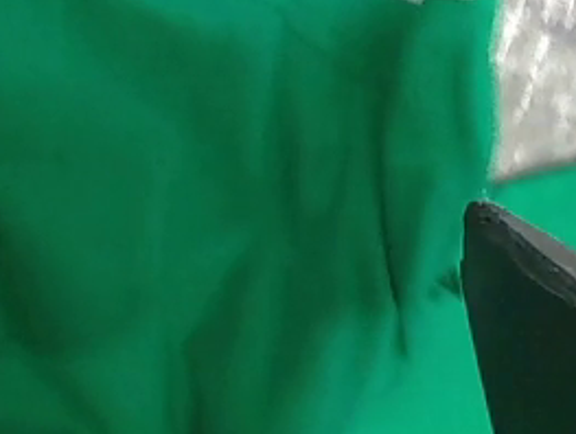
### please estimate depth for the spot at pixel (93, 183)
(in centimeters)
15.9 cm

### In terms of distance to the camera, which is greater: the spot at pixel (220, 93) or the spot at pixel (498, 58)?
the spot at pixel (498, 58)

### I'm wondering how far the spot at pixel (93, 183) is from the spot at pixel (498, 58). (in centimeters)
11.8 cm

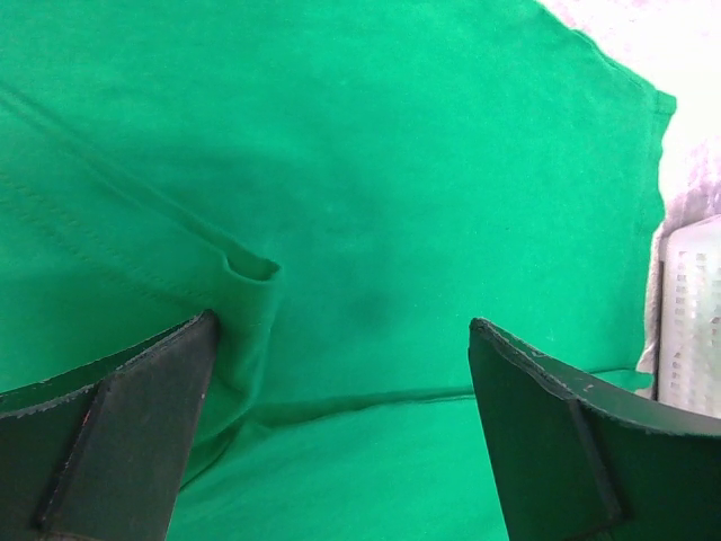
### please estimate depth for the spot at pixel (151, 517)
(in centimeters)
10.4 cm

### In terms of distance to the camera, which is greater: the spot at pixel (250, 463) or the spot at pixel (65, 80)?
the spot at pixel (250, 463)

### I'm wondering how far the spot at pixel (151, 517) is from the spot at pixel (65, 80). (in centimeters)
11.9 cm

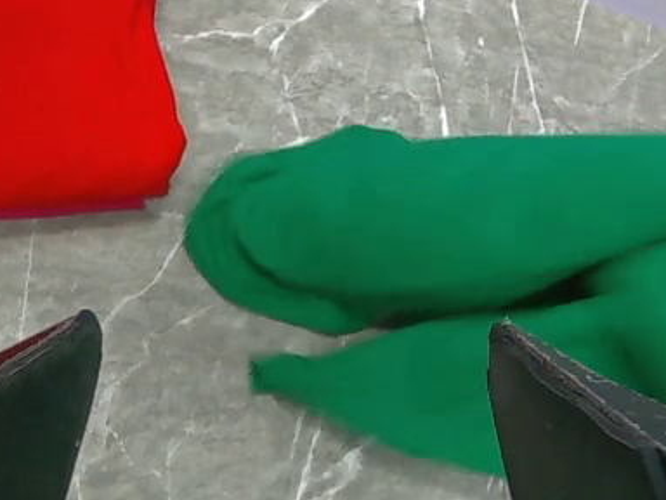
### please estimate depth for the spot at pixel (9, 205)
(in centimeters)
34.7 cm

### In terms of distance to the camera, which is greater: the spot at pixel (287, 51) or the spot at pixel (611, 327)?
the spot at pixel (287, 51)

### I'm wondering how far the spot at pixel (611, 327) is from the spot at pixel (137, 320). (in centimeters)
26.1 cm

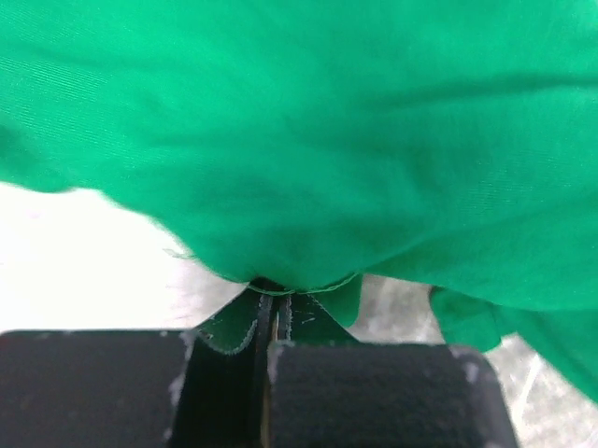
### please estimate depth for the spot at pixel (161, 106)
(in centimeters)
12.7 cm

### I'm wondering how far the spot at pixel (459, 255) is from the spot at pixel (517, 187). (in centimeters)
3.3 cm

